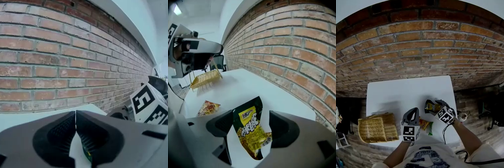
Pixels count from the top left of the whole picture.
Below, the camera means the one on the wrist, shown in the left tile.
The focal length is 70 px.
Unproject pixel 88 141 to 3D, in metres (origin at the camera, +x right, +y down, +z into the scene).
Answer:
(0.007, 0.070, 0.082)

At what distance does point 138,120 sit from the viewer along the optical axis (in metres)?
0.133

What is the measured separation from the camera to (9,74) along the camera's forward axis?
9.00 inches

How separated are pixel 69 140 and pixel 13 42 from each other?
0.385m

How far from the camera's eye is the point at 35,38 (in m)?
0.252

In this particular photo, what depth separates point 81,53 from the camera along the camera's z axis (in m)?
0.409

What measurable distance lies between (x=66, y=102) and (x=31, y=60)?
29.4 cm

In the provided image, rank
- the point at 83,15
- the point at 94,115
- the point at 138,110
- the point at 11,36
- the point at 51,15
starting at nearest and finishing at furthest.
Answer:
the point at 94,115 → the point at 138,110 → the point at 11,36 → the point at 51,15 → the point at 83,15

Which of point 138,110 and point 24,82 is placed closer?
point 138,110

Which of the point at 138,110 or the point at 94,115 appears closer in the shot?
the point at 94,115

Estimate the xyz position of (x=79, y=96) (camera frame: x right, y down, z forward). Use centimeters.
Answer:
(-2.6, 7.8, 48.2)

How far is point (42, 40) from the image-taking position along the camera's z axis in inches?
10.72

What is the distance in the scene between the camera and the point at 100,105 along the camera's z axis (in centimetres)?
64.6

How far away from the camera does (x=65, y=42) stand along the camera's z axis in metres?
0.336

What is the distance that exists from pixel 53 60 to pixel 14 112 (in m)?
0.336

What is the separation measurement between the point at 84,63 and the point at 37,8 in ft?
1.287

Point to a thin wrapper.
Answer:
(86, 153)

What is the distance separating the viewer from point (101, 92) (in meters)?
0.604
